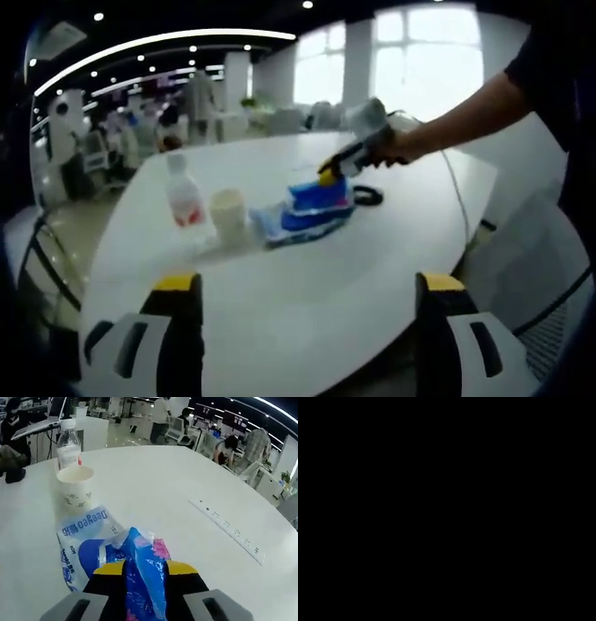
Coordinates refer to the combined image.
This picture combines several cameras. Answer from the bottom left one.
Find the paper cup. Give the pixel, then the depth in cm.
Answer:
(75, 487), 19.8 cm

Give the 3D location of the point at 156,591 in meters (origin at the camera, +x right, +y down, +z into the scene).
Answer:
(0.008, 0.085, 0.116)

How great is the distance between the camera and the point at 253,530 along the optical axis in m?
0.326

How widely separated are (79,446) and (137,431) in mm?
5073

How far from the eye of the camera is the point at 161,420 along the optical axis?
113.67 inches

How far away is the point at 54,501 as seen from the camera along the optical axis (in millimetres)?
253

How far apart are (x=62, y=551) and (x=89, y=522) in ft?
0.241

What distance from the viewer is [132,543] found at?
0.168 m

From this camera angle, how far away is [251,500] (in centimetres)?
49.4

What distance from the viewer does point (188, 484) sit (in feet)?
1.444

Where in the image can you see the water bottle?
(68, 447)

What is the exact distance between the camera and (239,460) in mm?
1920

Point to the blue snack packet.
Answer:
(143, 589)

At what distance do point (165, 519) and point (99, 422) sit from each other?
195.1 cm

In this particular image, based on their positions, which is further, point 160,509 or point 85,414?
point 85,414

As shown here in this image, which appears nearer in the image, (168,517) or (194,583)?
(194,583)

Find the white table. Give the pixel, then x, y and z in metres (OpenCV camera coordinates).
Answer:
(192, 482), at (0.158, -0.093, 0.453)

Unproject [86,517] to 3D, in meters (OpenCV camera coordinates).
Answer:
(-0.111, 0.016, 0.217)

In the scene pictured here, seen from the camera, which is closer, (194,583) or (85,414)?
(194,583)

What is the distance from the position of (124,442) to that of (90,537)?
3.612 m

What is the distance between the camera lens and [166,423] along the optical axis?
9.400 feet
